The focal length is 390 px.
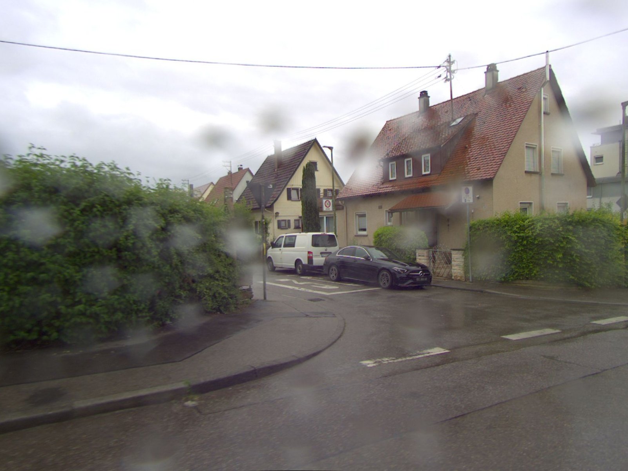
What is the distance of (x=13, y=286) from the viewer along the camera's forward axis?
4.24 meters

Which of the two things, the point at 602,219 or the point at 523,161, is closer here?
the point at 602,219

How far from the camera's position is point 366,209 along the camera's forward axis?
75.9 feet

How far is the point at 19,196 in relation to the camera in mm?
4271

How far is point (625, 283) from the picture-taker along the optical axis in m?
14.1

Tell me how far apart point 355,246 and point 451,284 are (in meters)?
7.54

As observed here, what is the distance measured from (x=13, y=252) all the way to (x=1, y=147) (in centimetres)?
112

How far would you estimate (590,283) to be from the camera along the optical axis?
13.2 metres

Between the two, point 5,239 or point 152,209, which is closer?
point 5,239

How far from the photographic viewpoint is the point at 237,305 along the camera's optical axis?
8.56 m

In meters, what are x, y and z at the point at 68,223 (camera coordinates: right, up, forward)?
(-2.93, 0.14, 4.49)

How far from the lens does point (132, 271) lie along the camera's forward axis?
515 cm

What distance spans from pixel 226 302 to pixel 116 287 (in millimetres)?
3208

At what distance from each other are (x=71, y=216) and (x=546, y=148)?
824 inches

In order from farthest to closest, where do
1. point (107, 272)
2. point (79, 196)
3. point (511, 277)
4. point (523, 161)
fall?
1. point (523, 161)
2. point (511, 277)
3. point (107, 272)
4. point (79, 196)

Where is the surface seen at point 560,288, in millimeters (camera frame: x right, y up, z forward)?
(7840, -1626, 12660)

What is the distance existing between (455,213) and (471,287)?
598 centimetres

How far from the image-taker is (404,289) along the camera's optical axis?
12564 millimetres

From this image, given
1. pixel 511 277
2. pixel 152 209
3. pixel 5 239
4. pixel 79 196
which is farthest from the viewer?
pixel 511 277

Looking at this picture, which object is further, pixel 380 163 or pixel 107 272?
pixel 380 163

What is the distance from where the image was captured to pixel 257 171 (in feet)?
132

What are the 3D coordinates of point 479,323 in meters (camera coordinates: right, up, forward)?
(5.77, -2.97, 13.79)

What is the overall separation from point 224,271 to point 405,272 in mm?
7279
